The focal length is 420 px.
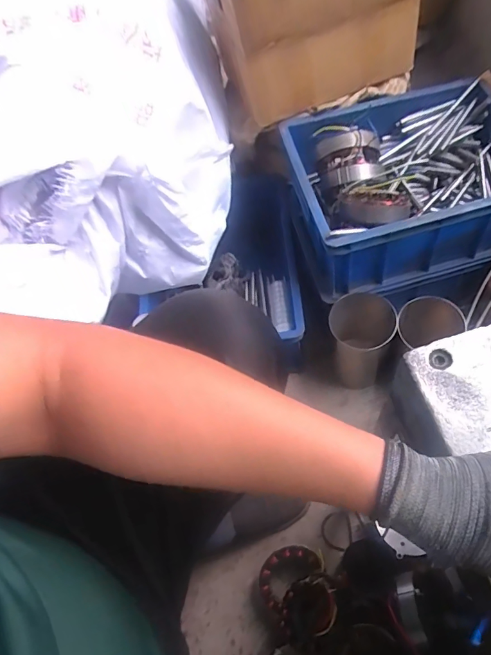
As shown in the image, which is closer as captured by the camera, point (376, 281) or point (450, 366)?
point (450, 366)

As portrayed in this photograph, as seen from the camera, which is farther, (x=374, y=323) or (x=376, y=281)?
(x=374, y=323)

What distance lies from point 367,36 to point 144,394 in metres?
0.798

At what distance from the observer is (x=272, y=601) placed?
2.045 ft

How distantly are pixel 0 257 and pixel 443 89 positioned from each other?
829 millimetres

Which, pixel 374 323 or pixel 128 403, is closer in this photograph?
pixel 128 403

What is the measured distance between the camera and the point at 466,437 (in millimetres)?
323

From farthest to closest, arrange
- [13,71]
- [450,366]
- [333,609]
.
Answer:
[13,71], [333,609], [450,366]

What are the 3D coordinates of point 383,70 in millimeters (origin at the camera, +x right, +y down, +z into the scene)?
(272, -447, 862)

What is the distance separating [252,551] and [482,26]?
1555 mm

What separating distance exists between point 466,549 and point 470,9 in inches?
63.13

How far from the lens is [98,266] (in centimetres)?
80.1

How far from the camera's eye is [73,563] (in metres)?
0.328

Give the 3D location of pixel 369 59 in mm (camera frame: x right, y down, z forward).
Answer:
(237, -450, 844)

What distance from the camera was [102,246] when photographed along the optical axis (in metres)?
0.786

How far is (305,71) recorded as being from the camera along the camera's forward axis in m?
0.834

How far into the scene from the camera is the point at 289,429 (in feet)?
0.894

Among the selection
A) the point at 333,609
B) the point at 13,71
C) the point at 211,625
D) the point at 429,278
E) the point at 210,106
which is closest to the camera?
the point at 333,609

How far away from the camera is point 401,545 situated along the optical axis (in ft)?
1.931

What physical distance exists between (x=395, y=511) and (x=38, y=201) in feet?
2.335

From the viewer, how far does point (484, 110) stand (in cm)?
83.3

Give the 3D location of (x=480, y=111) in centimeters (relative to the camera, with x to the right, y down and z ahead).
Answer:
(45.9, -39.3, 83.7)

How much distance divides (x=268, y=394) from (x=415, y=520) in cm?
13.4
